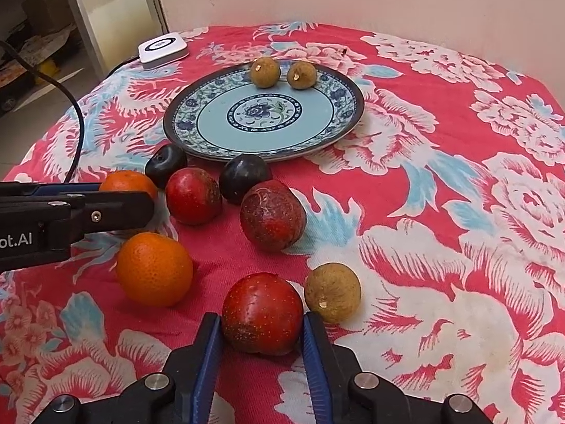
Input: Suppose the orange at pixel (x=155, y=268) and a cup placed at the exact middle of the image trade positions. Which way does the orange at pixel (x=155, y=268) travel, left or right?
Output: right
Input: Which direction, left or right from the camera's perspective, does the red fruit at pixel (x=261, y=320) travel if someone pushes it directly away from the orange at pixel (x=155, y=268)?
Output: right
